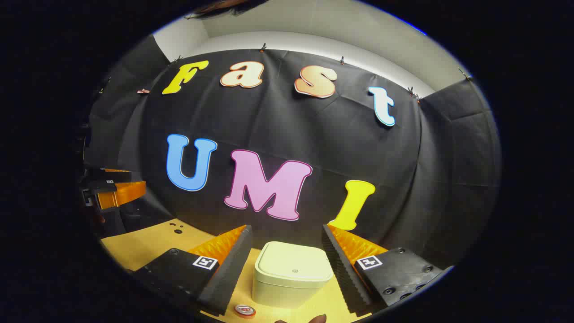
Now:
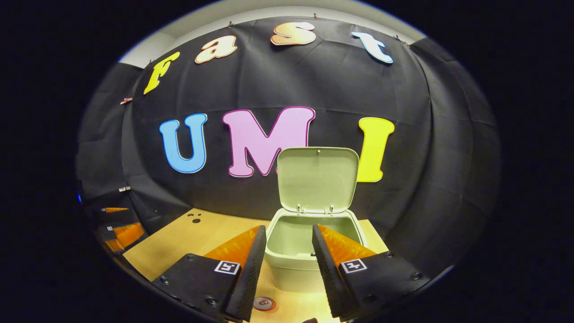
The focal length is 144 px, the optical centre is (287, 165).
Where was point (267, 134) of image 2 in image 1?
[267, 179]
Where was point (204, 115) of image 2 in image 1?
[215, 144]
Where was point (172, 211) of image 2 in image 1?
[155, 214]
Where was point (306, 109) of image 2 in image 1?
[305, 166]
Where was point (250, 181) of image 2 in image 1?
[241, 213]
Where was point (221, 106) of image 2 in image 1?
[232, 140]
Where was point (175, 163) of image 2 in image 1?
[173, 176]
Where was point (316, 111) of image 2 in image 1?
[313, 168]
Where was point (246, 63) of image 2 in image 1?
[265, 103]
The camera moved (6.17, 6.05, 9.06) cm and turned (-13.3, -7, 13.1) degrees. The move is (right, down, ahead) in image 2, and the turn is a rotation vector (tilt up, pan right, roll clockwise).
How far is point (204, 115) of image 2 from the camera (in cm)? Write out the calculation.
Match in image 1: (215, 144)
Lens distortion: too large to triangulate
Depth by eye ≈ 49.6 cm
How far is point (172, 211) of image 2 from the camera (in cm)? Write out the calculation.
Match in image 1: (155, 214)
Lens distortion: too large to triangulate
Depth by eye ≈ 69.3 cm
